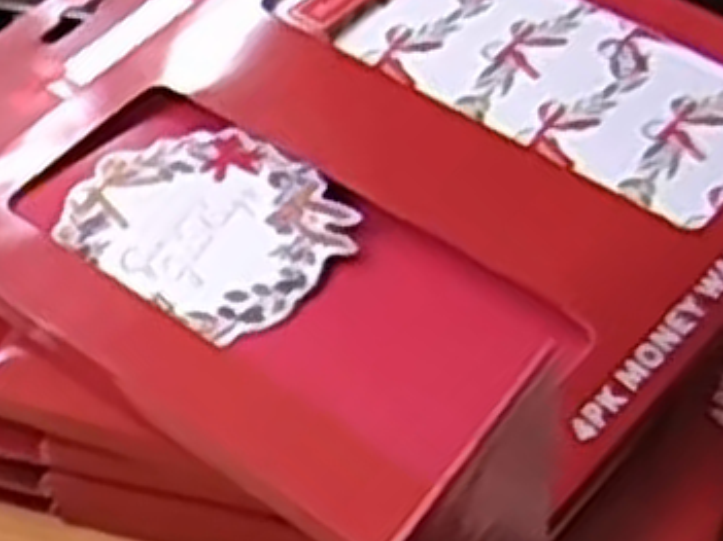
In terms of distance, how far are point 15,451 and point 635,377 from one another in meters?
0.161

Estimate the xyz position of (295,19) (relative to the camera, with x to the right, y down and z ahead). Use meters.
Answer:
(-0.019, -0.071, 0.445)

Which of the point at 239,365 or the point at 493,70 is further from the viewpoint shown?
the point at 493,70

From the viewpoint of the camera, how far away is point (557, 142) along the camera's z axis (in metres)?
0.410

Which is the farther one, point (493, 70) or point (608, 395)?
point (493, 70)

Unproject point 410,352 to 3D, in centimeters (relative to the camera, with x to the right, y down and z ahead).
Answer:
(1.2, 2.0, 36.7)

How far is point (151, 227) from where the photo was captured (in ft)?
1.295

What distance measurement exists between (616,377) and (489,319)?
0.109ft

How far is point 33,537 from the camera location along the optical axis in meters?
0.420

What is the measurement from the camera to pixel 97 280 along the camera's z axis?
1.256ft

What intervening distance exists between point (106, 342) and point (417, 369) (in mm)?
76

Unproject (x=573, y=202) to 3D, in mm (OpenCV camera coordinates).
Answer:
(53, -17, 393)

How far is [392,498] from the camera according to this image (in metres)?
0.348

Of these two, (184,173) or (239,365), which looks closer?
(239,365)

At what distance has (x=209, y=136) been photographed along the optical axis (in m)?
0.413

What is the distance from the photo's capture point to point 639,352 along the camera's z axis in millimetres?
364

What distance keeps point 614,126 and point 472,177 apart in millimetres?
42

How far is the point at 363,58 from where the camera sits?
436 millimetres

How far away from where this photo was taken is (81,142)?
414 millimetres

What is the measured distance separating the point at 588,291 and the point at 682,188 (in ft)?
0.146

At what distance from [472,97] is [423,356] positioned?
0.293 ft
